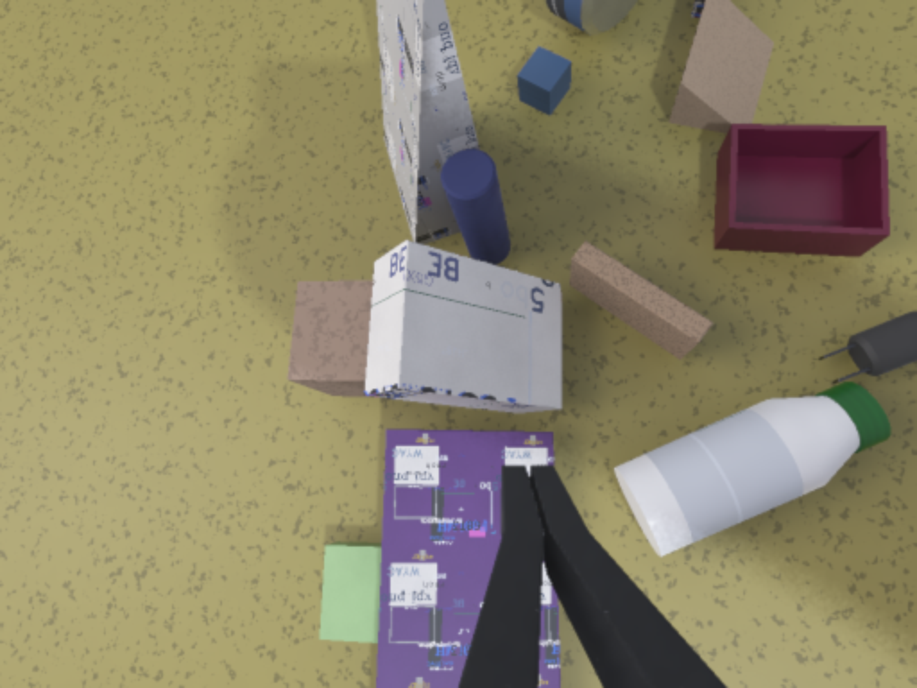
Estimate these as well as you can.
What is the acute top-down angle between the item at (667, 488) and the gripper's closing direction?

~24 deg

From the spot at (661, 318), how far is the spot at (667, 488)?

~7.7 cm

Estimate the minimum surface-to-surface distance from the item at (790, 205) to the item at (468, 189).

~11.1 cm

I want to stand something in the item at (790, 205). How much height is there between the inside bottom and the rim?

~2.5 cm

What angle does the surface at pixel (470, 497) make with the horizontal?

~15 deg

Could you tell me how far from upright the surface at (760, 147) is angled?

~2 deg

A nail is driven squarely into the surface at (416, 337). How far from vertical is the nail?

~43 deg

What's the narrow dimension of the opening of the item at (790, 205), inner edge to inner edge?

~5.2 cm

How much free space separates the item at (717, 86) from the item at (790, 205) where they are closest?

~1.0 cm

